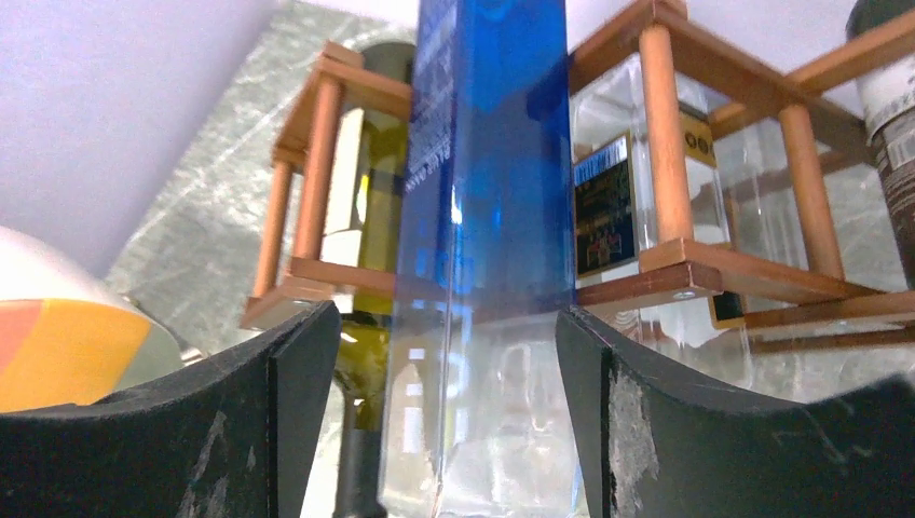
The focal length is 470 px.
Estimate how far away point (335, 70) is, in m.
0.23
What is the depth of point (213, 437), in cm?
7.7
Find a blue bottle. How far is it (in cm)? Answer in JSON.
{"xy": [481, 459], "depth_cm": 15.9}
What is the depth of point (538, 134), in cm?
20.4
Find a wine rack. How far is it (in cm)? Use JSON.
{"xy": [687, 269], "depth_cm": 16.1}
